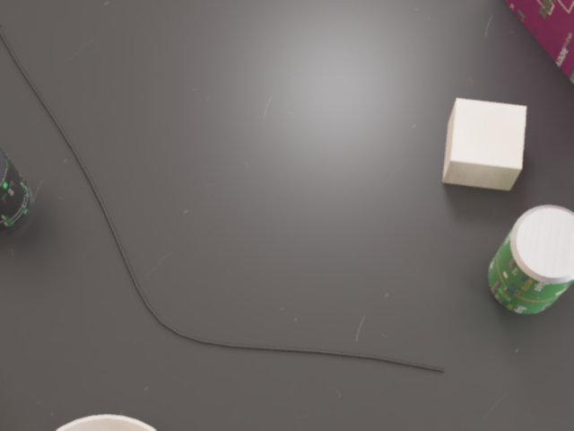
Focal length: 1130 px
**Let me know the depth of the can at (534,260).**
35.8 inches

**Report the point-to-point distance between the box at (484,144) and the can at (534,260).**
5.5 inches

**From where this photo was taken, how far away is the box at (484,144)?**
39.5 inches

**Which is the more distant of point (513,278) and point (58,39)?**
point (58,39)

